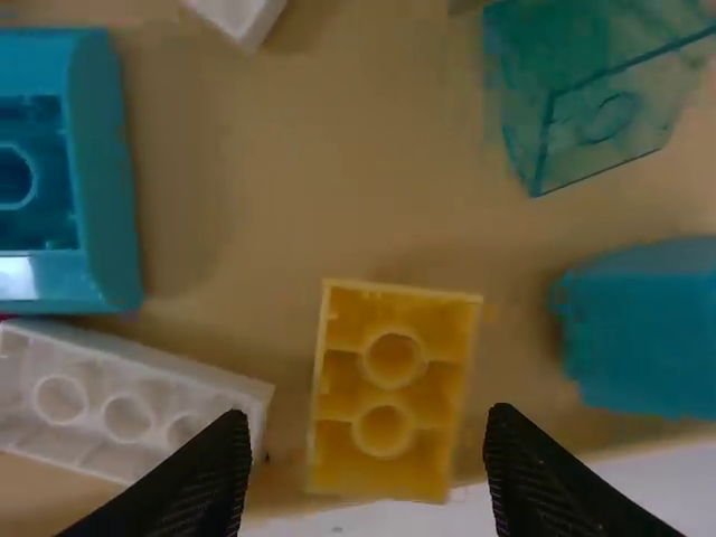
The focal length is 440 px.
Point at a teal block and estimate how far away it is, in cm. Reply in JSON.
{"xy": [649, 330], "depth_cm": 8.8}
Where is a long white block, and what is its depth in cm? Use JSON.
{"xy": [123, 417], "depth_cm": 10.9}
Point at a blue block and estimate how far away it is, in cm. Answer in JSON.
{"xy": [107, 189], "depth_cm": 9.5}
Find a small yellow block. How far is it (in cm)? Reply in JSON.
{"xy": [387, 420], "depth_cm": 8.9}
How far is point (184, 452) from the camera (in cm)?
7.1
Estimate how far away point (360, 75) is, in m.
0.104
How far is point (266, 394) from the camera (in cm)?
11.2
